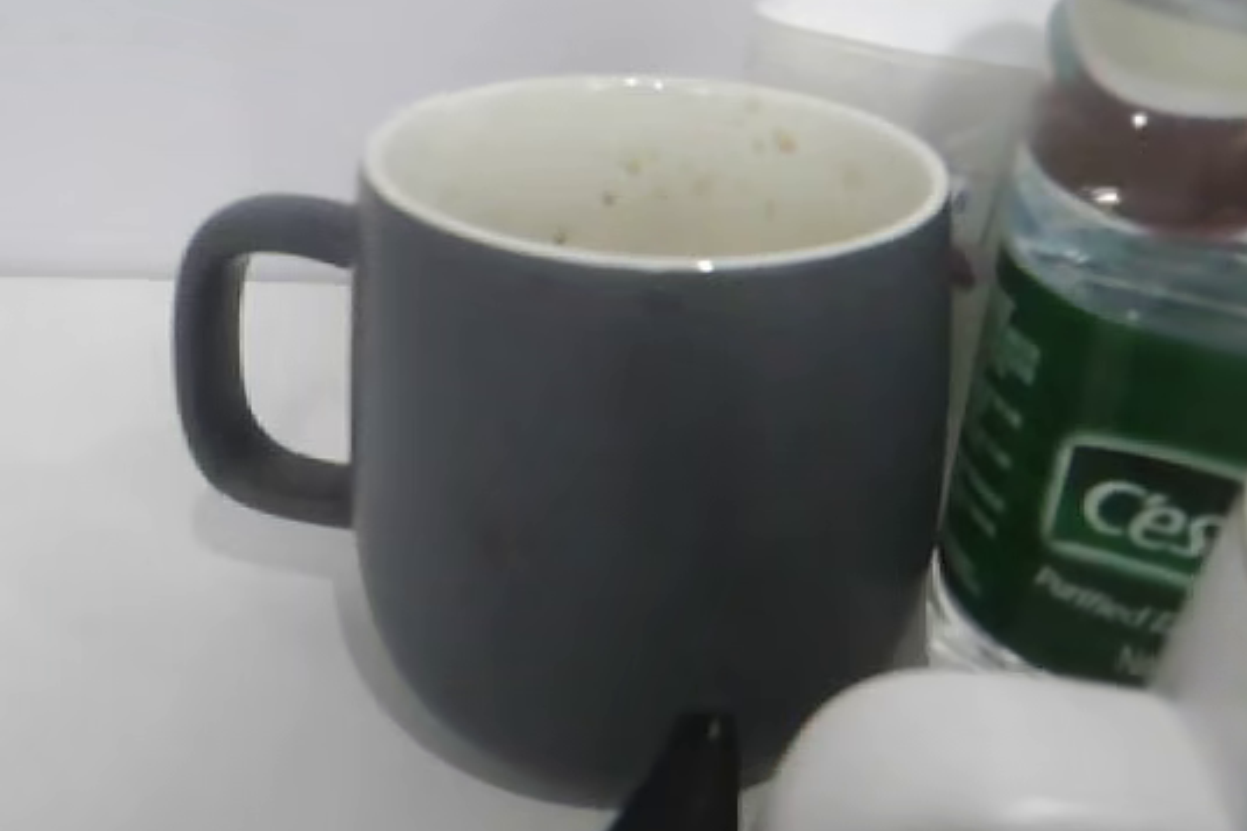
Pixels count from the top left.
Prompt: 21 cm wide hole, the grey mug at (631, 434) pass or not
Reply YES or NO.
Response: YES

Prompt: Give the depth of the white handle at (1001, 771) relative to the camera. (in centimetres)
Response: Approx. 7.6 cm

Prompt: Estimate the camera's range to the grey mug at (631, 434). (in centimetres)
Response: Approx. 12.9 cm

